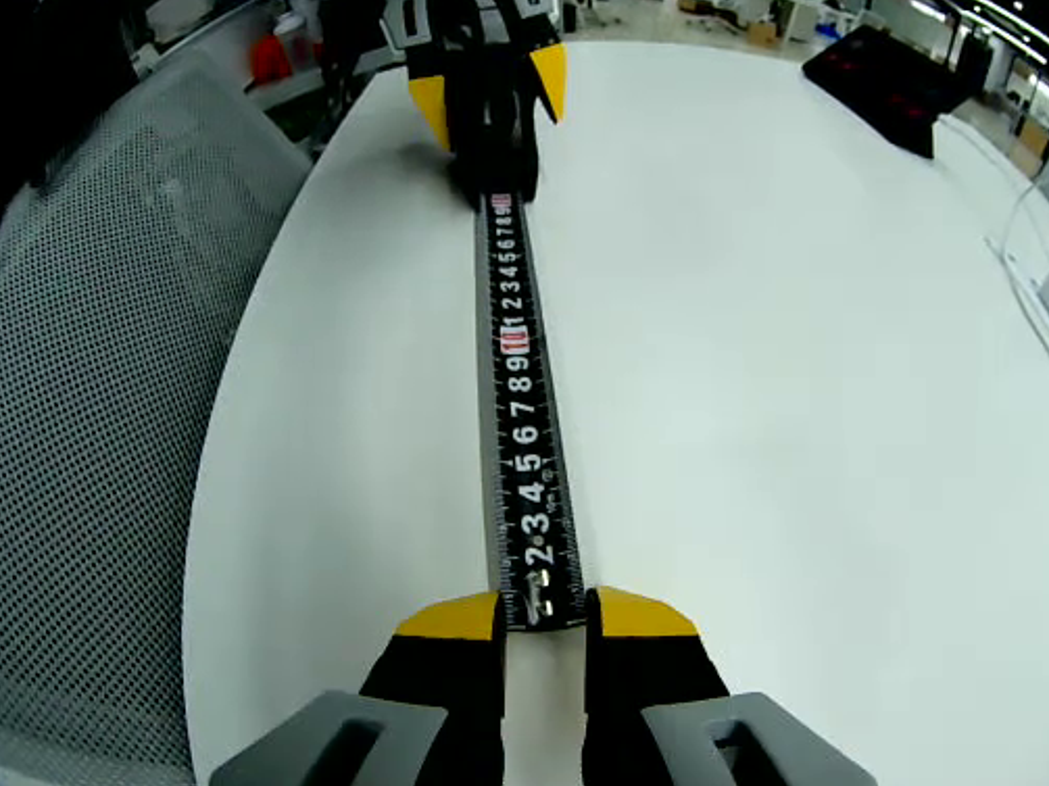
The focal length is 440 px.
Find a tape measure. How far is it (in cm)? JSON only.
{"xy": [539, 578], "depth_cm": 11.8}
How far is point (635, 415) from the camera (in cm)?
15.7
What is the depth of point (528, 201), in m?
0.236
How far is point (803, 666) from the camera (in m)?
0.103
